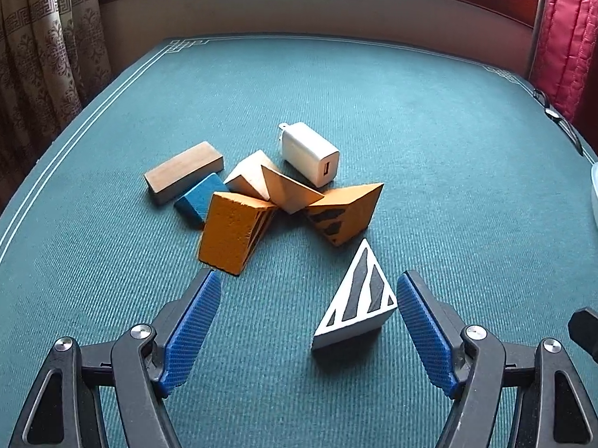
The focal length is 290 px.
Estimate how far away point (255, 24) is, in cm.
53.0
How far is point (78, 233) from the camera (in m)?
0.17
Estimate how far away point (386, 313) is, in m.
0.12
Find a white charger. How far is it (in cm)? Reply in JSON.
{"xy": [304, 149], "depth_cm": 20.3}
